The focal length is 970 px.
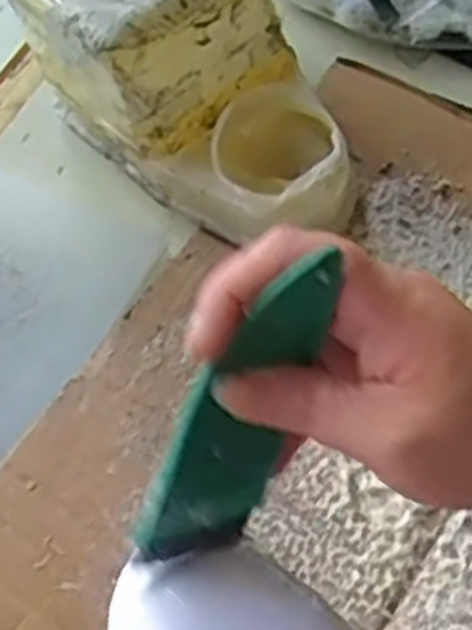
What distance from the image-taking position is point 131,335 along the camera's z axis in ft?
1.737

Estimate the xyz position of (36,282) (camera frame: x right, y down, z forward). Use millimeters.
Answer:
(-110, -18, 552)

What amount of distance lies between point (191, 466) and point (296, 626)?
68mm

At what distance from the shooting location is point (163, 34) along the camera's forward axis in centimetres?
48.9

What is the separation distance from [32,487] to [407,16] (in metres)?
0.370

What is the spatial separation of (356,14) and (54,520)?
13.96 inches

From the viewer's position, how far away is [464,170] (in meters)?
0.561

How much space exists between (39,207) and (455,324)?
0.337 meters

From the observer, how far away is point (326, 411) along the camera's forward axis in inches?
11.94

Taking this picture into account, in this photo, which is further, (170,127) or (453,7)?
(453,7)

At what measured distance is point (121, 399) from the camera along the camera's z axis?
20.10 inches

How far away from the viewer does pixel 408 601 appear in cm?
45.9

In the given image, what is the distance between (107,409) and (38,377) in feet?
0.143

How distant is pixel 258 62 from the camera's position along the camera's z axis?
0.542 metres

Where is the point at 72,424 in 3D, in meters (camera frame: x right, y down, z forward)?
(-0.082, 0.056, 0.505)

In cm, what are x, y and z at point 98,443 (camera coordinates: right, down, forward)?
(-6.9, 6.5, 50.0)

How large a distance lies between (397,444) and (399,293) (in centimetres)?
4.6

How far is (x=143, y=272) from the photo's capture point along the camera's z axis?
1.804ft

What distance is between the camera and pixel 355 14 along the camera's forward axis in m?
0.608
